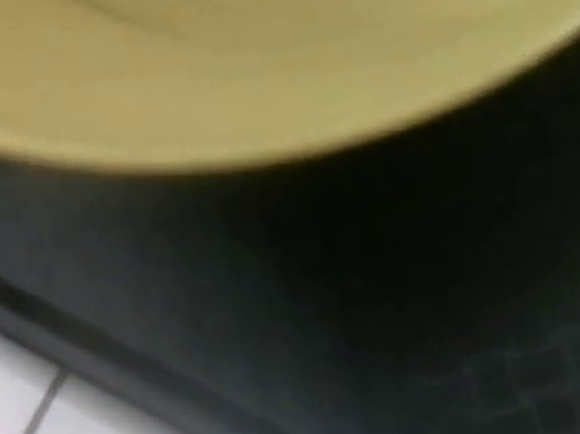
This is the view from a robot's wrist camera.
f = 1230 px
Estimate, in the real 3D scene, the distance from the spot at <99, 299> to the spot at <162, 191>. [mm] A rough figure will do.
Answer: About 28 mm apart.
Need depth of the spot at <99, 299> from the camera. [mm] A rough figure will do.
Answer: It's about 285 mm away.
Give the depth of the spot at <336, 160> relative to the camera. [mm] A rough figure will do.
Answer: Around 284 mm.
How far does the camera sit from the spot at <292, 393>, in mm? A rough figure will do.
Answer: I'd say 266 mm.
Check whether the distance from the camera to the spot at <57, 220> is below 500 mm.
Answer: Yes.
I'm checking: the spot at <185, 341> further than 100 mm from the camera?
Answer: Yes.
